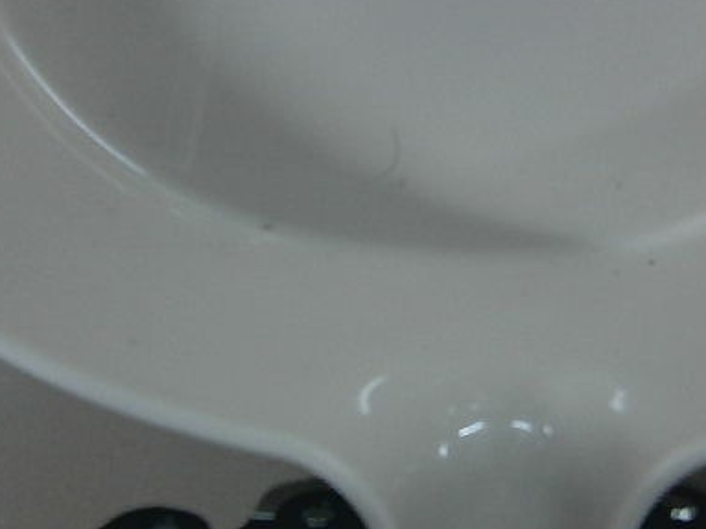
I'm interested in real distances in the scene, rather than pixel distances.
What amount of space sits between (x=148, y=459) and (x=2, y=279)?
55 mm

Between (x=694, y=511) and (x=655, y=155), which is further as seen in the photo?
(x=655, y=155)

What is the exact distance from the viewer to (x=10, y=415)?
188mm

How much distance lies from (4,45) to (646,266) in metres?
0.125

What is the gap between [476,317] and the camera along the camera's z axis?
15.3 cm

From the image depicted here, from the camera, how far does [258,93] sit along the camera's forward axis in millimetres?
165

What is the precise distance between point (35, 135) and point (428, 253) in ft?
0.249

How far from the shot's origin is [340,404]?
0.469 ft

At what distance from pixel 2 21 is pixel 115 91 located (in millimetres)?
23

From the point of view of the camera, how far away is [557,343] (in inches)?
5.76

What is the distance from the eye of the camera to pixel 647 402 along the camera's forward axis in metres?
0.134

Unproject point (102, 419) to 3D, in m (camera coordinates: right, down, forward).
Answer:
(-0.052, 0.033, 0.186)

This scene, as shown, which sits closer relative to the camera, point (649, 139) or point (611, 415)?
point (611, 415)

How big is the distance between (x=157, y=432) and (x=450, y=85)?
0.308 feet

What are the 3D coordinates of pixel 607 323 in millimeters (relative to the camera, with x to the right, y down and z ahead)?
(45, 10, 149)

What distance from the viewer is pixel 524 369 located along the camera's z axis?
0.466ft

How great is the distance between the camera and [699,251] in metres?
0.157

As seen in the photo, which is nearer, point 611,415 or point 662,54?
point 611,415

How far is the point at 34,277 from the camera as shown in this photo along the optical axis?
153 mm

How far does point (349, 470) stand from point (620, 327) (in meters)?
0.056

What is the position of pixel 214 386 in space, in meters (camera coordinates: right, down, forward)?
(-0.023, 0.020, 0.145)

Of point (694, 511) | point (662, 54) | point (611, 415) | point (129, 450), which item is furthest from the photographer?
point (129, 450)

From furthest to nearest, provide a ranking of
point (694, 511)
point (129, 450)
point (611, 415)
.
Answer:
point (129, 450), point (611, 415), point (694, 511)
